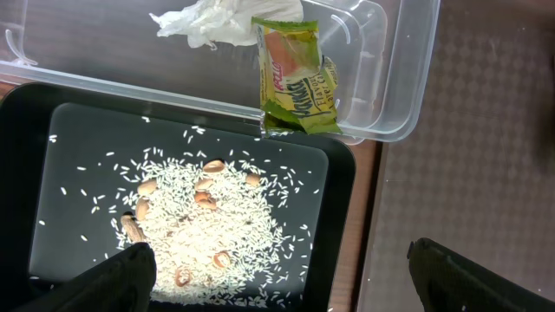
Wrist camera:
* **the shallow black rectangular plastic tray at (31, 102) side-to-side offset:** 18.6 centimeters left
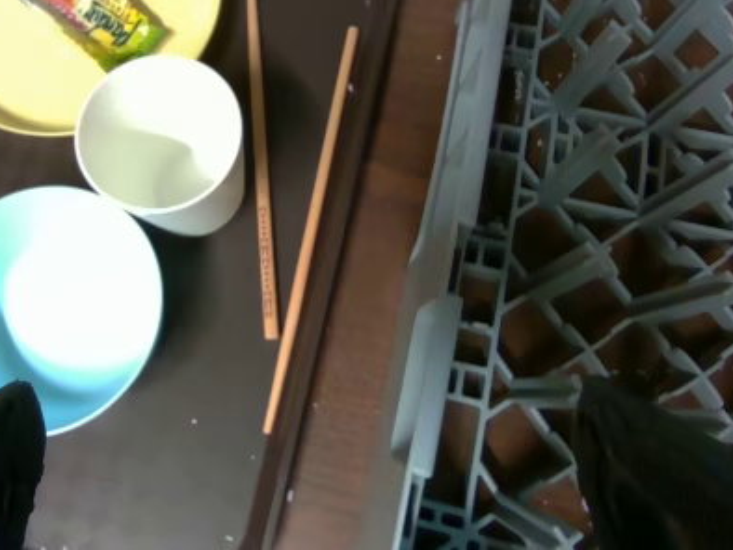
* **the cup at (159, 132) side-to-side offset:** 7.6 centimeters left
